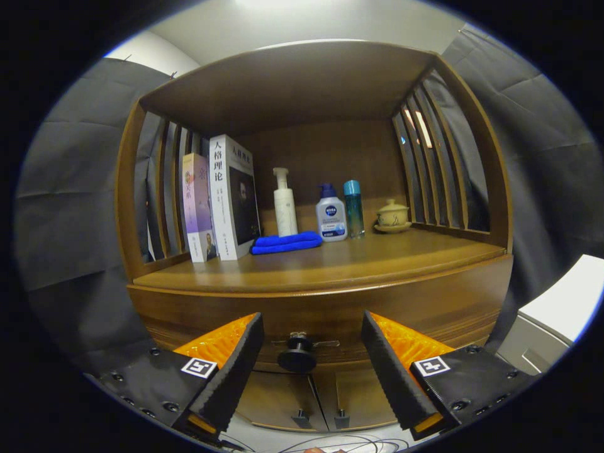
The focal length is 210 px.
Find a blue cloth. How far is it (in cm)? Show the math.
Pixel: (285, 243)
Opposite edges: (252, 247), (322, 238)
Span in the image = sqrt((322 - 252)**2 + (247 - 238)**2) = 71 px
Physical span ~ 13.3 cm
Depth = focal length * physical span / span in the image = 210 * 13.3 / 71 = 39.3 cm
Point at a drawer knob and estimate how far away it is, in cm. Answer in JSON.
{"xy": [297, 356], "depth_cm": 15.8}
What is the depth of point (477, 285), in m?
0.173
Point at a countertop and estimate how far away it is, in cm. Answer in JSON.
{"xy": [348, 258], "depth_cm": 27.8}
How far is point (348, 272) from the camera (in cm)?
22.0
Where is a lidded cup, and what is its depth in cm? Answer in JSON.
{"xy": [392, 215], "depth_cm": 42.3}
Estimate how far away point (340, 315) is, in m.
0.185
